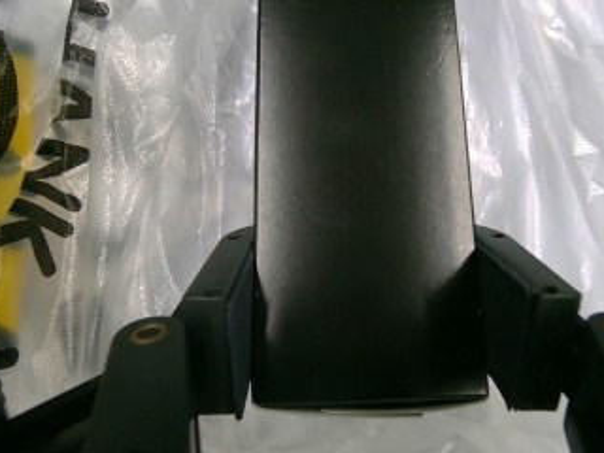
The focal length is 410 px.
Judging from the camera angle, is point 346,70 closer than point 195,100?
Yes

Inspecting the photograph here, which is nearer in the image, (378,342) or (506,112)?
(378,342)

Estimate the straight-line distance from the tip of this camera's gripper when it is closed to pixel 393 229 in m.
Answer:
0.03

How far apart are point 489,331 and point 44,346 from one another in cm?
13.6

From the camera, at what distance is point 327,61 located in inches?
3.71

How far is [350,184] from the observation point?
8.9 cm

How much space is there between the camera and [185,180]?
168mm

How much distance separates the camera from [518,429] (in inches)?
6.27

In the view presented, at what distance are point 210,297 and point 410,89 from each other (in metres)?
0.06

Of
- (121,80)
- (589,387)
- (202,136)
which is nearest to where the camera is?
(589,387)

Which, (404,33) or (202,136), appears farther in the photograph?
(202,136)

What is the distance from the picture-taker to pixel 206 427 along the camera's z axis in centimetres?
15.1

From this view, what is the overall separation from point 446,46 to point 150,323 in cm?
8.6

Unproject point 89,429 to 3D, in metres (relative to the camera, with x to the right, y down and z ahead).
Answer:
(-0.025, 0.024, 0.051)

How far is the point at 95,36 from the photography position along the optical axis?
0.486 ft

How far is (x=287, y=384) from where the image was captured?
82mm

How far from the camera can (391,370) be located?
81mm

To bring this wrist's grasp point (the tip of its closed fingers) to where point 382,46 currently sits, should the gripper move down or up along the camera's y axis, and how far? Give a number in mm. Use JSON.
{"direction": "up", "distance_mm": 48}

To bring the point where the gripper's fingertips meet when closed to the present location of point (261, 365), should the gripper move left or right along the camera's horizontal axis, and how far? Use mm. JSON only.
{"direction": "left", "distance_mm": 24}

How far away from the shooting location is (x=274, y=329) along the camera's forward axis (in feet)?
0.28

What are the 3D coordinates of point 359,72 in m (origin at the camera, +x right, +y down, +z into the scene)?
(0.013, -0.035, 0.093)

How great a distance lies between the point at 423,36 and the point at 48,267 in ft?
0.45

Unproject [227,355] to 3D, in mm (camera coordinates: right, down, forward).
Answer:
(-13, 22, 71)

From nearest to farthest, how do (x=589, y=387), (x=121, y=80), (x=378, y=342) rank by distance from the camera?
(x=589, y=387) < (x=378, y=342) < (x=121, y=80)

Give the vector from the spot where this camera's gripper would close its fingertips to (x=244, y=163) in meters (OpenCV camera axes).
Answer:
(-0.040, -0.033, 0.064)

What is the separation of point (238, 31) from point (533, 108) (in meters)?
0.14
